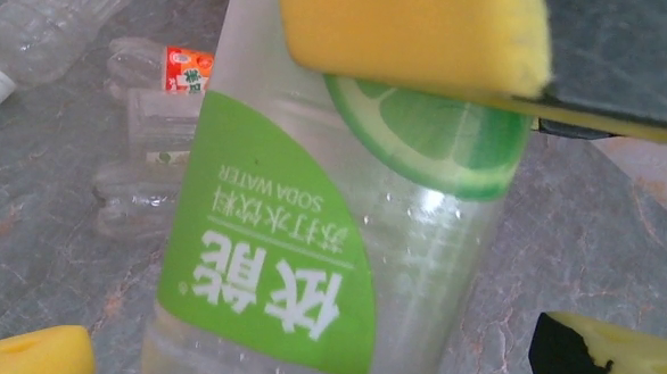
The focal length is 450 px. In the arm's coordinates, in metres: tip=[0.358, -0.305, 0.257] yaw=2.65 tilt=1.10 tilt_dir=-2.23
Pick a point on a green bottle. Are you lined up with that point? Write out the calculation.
Green bottle: at (286, 273)
Spot straight below the gripper: (309, 337)
Error right in the picture ≈ -0.012 m
Error up in the picture ≈ 0.003 m
Picture right, in the arm's axes = (cos(yaw), sin(yaw)) = (cos(2.65), sin(2.65)) = (-0.882, 0.472)
Picture up, in the arm's axes = (-sin(yaw), cos(yaw)) = (-0.472, -0.882)
Move = error right × picture right + error up × picture up = -0.012 × (-0.882, 0.472) + 0.003 × (-0.472, -0.882) = (0.009, -0.008) m
Goal = tip + move = (0.358, -0.305) + (0.009, -0.008) = (0.367, -0.313) m
Distance to move = √(0.009² + (-0.008)²) = 0.012 m
Lined up (within 0.02 m)? 0.012 < 0.02, so yes
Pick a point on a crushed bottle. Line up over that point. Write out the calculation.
Crushed bottle: at (161, 126)
Spot straight below the gripper: (309, 337)
Error right in the picture ≈ -0.061 m
Error up in the picture ≈ 0.203 m
Picture right, in the arm's axes = (cos(yaw), sin(yaw)) = (cos(2.65), sin(2.65)) = (-0.882, 0.472)
Picture up, in the arm's axes = (-sin(yaw), cos(yaw)) = (-0.472, -0.882)
Move = error right × picture right + error up × picture up = -0.061 × (-0.882, 0.472) + 0.203 × (-0.472, -0.882) = (-0.042, -0.208) m
Goal = tip + move = (0.358, -0.305) + (-0.042, -0.208) = (0.316, -0.513) m
Distance to move = √((-0.042)² + (-0.208)²) = 0.212 m
Already lined up (within 0.02 m)? 0.212 ≥ 0.02, so no
